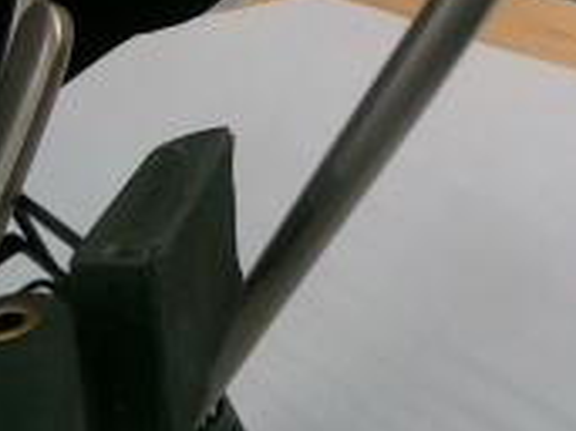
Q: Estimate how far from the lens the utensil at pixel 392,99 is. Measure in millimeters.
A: Roughly 76mm.
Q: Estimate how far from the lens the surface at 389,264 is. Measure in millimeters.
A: Roughly 318mm.
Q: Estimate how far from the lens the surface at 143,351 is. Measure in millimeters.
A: Roughly 74mm.
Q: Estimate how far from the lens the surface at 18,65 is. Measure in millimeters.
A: Roughly 157mm.
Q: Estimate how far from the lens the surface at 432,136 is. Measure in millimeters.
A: Roughly 368mm.
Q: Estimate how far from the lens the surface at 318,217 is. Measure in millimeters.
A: Roughly 90mm.
